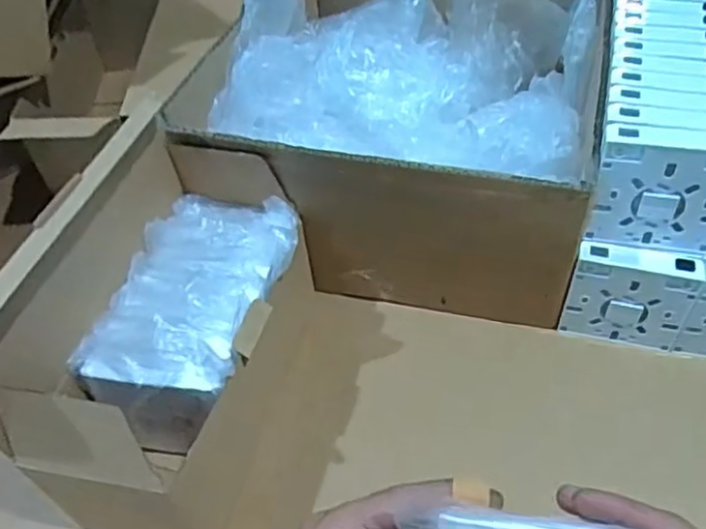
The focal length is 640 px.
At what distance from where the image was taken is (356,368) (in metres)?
0.489

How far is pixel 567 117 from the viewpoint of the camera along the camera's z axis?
506 mm

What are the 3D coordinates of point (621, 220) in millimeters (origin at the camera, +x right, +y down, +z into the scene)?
(185, -31, 429)

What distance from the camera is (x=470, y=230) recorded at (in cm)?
45.8

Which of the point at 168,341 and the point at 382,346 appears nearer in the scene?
the point at 168,341

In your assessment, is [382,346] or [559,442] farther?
[382,346]

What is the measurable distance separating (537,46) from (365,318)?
1.126ft

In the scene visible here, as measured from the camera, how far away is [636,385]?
0.453 metres

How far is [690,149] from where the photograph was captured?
0.382 meters

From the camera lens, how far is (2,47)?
57.1cm

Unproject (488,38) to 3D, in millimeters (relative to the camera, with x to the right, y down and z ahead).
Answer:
(135, -226, 632)

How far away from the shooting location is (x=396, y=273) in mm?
511

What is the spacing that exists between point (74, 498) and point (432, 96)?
379mm

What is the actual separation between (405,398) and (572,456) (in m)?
0.124

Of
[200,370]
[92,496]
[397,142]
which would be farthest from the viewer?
[397,142]

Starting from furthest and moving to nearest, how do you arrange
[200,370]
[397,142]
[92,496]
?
1. [397,142]
2. [92,496]
3. [200,370]

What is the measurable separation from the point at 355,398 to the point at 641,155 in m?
0.258

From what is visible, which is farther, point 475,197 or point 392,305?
point 392,305

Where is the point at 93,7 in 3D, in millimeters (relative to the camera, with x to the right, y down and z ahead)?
(-284, -284, 739)

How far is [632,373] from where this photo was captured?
1.516 feet

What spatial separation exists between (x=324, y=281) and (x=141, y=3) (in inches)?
16.22

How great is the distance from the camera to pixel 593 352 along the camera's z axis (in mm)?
478

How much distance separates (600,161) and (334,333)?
0.777 ft
